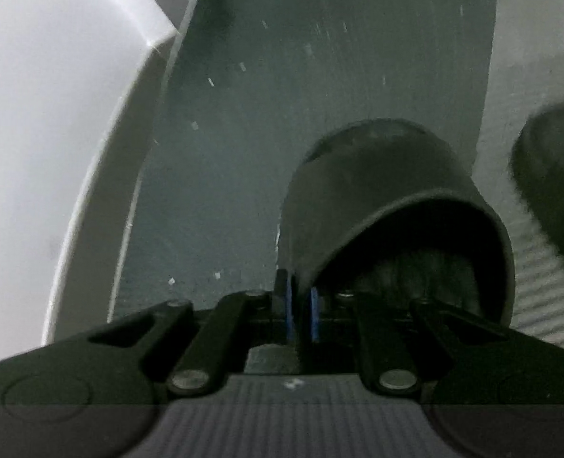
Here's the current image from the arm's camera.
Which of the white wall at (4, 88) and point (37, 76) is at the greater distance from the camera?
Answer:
point (37, 76)
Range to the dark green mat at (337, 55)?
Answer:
about 17.4 in
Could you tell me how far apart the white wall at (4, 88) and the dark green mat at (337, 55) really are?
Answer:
about 17.7 in
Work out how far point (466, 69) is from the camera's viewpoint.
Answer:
about 12.9 in
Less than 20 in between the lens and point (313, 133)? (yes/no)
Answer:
yes
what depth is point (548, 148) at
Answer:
about 9.3 in
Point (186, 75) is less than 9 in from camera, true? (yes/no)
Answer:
no
